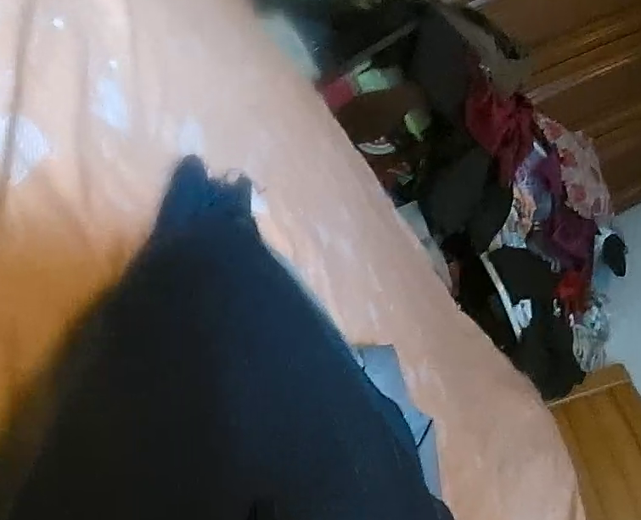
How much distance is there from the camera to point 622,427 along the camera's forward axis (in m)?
1.431

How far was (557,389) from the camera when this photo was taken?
63.15 inches

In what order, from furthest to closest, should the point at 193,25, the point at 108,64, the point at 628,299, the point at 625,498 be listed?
1. the point at 628,299
2. the point at 625,498
3. the point at 193,25
4. the point at 108,64

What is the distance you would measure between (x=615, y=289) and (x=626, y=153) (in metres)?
0.746

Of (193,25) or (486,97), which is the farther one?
(486,97)

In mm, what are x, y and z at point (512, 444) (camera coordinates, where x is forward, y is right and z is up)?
(968, 403, -354)

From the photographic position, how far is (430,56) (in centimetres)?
146.8

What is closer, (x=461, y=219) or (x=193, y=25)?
(x=193, y=25)

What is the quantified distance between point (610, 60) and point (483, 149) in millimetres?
1166

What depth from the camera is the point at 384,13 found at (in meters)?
1.505

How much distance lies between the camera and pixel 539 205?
179.5cm

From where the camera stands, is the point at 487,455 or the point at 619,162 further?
the point at 619,162

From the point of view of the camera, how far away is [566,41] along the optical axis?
2.006 meters

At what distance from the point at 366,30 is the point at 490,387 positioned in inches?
43.94

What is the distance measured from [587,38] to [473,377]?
186.2 centimetres

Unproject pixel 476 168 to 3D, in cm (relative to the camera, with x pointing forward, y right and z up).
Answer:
(153.7, 47.7, 29.3)

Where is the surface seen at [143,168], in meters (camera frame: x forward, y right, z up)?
(0.212, -0.073, 0.041)

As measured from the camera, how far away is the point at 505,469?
84.7cm

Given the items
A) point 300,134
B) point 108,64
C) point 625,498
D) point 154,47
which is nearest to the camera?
point 108,64

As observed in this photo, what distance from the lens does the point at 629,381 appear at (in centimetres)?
156.7

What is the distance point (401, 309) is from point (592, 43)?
2.076 meters

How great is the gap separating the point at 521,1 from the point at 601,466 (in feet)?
5.963

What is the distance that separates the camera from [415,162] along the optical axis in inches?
66.10
